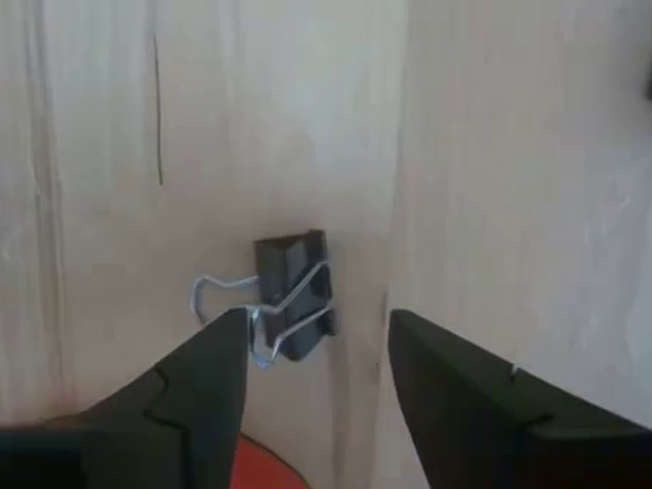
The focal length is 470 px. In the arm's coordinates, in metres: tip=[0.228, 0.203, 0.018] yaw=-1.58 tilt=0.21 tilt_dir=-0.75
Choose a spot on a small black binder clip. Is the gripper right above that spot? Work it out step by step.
Small black binder clip: at (296, 296)
Going straight down, the gripper lands at: (309, 298)
Error right in the picture ≈ -0.004 m
Error up in the picture ≈ 0.001 m
Picture right, in the arm's axes = (cos(yaw), sin(yaw)) = (cos(-1.58), sin(-1.58)) = (-0.009, -1.000)
Picture up, in the arm's axes = (-sin(yaw), cos(yaw)) = (1.000, -0.009)
Move = error right × picture right + error up × picture up = -0.004 × (-0.009, -1.000) + 0.001 × (1.000, -0.009) = (0.001, 0.004) m
New position = tip + move = (0.228, 0.203) + (0.001, 0.004) = (0.229, 0.207) m
Length of the move = √(0.001² + 0.004²) = 0.004 m
Lined up (within 0.02 m)? 0.004 < 0.02, so yes
